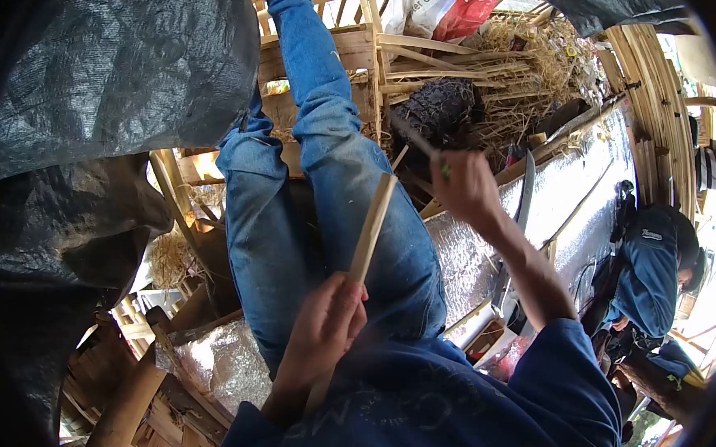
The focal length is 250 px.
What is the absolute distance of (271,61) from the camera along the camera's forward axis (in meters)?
0.449

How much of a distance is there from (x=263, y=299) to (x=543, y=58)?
64.93 inches

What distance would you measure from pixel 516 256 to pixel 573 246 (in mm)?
535

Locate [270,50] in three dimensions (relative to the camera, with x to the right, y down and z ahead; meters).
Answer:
(-0.204, -0.390, 0.439)

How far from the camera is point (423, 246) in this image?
37.7 cm

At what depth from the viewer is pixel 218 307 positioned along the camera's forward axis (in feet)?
2.009

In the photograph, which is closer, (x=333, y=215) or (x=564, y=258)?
(x=333, y=215)

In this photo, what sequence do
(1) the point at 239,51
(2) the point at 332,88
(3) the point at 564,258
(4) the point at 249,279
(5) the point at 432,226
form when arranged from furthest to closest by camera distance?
(3) the point at 564,258 > (5) the point at 432,226 > (2) the point at 332,88 > (4) the point at 249,279 > (1) the point at 239,51

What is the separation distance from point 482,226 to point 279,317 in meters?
0.286

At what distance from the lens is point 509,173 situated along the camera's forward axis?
0.494 meters

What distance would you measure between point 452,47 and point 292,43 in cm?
74.7

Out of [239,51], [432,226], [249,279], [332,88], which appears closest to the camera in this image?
[239,51]

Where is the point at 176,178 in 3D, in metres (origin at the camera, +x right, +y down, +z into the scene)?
(-0.474, -0.112, 0.518)

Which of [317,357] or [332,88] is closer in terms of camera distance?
[317,357]

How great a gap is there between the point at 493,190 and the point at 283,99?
47.7cm

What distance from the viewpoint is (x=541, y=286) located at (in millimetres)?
254

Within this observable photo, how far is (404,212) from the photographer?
1.210 feet

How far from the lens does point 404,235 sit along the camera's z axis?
1.171ft

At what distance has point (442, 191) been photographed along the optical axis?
27.2 cm

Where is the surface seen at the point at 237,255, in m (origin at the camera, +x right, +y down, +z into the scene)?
(-0.176, 0.048, 0.333)

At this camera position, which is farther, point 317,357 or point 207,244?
point 207,244

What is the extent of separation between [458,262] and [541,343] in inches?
10.82

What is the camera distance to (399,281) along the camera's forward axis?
34.3 centimetres
